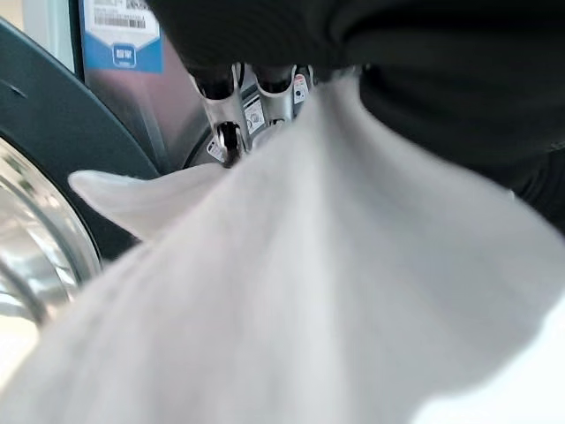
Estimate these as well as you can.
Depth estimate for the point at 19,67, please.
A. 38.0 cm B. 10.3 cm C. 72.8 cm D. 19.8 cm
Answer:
D
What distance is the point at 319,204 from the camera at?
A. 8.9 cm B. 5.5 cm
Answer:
A
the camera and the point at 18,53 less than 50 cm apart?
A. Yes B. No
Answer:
A
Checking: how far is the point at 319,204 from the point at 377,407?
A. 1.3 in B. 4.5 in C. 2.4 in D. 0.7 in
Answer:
C
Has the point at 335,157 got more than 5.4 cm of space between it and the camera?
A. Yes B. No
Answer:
A
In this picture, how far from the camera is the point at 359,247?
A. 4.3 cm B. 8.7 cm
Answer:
B
